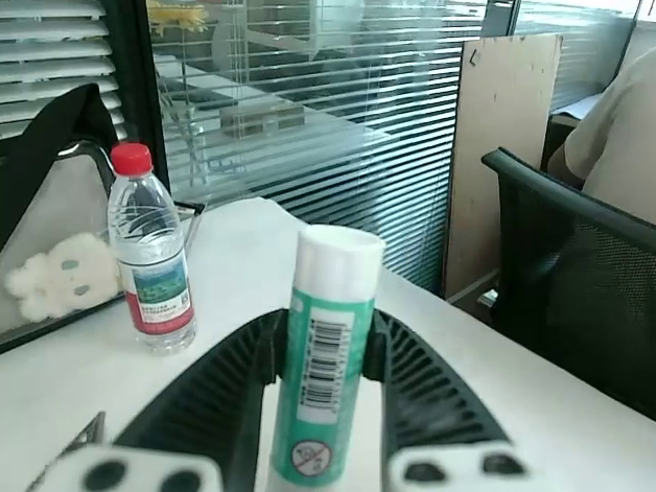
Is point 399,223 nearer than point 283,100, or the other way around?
point 283,100

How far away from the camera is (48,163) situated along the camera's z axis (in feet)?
1.48

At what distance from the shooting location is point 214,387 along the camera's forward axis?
3.97 inches

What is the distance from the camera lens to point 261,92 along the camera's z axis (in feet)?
2.57

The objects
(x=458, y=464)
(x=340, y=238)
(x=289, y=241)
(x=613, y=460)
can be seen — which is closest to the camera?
(x=458, y=464)

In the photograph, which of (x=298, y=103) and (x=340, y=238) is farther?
(x=298, y=103)

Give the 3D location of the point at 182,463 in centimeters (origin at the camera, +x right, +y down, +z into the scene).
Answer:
(-2.3, 3.5, 7.6)

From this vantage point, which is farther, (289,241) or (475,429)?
(289,241)

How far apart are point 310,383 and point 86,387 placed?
1.271 feet

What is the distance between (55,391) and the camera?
1.416ft

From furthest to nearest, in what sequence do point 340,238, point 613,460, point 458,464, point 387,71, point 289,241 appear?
point 387,71 > point 289,241 > point 613,460 > point 340,238 > point 458,464

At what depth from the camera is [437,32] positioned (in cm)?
102.1

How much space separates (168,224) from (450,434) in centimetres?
35.8

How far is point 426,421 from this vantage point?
0.09 m

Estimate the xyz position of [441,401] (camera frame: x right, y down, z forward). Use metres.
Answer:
(0.023, 0.032, 0.097)

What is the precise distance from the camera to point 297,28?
781mm

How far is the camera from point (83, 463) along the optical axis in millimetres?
77

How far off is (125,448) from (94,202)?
46.5 cm

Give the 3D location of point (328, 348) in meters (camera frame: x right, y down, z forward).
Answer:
(0.000, 0.028, 0.127)

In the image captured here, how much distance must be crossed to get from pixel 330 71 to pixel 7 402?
700 millimetres

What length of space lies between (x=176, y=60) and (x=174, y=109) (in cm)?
6.6

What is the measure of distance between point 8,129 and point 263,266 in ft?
1.06

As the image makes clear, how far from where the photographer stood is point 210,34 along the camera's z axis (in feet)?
2.24
